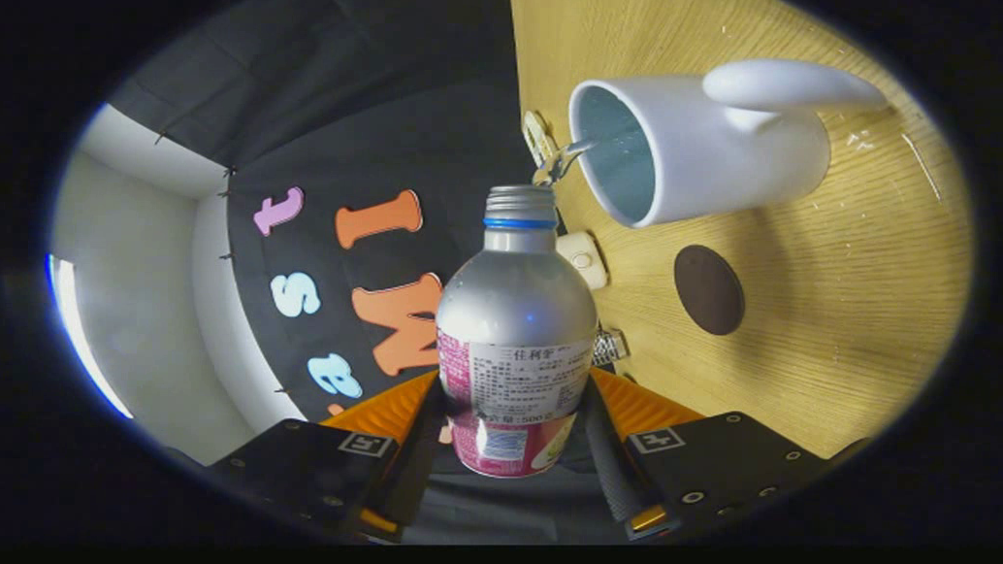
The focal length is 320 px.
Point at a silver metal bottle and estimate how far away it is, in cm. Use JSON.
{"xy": [517, 310], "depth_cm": 10.2}
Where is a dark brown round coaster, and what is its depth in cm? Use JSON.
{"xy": [707, 283], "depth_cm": 24.4}
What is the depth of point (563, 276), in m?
0.113
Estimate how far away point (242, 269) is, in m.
1.037
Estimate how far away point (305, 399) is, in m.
0.991
